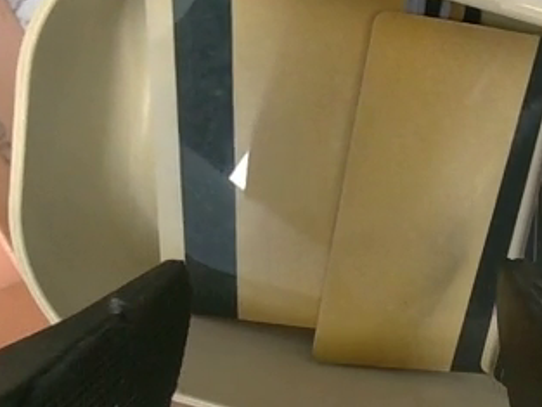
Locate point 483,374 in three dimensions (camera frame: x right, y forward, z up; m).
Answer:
(0.052, 0.180, -0.042)

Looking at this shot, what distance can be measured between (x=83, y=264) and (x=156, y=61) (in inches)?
1.91

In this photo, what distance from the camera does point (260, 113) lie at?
16.2 cm

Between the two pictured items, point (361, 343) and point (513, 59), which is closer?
point (513, 59)

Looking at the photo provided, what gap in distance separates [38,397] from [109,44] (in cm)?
10.0

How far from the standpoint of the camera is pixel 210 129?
167 mm

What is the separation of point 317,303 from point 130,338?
0.071 meters

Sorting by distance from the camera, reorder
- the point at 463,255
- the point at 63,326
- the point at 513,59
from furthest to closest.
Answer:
the point at 463,255 > the point at 513,59 > the point at 63,326

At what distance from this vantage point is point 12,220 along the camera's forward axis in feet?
0.524

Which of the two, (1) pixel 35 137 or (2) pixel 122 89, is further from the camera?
(2) pixel 122 89

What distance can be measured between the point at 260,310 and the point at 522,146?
7.4 centimetres

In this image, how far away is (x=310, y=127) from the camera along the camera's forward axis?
0.162 m

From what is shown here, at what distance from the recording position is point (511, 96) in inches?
5.77

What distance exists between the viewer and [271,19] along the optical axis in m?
0.153

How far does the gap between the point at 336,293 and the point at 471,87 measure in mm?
59

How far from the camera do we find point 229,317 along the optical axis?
188mm

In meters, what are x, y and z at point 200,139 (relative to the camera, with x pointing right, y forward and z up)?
(-0.015, 0.168, 0.014)

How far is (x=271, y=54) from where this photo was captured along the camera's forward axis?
0.513 ft

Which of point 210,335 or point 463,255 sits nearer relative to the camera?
point 463,255

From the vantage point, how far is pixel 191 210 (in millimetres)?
177

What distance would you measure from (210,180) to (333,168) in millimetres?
28

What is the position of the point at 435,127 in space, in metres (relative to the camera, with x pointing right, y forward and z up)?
(0.035, 0.154, 0.016)

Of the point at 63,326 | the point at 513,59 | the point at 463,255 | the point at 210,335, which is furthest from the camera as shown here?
the point at 210,335
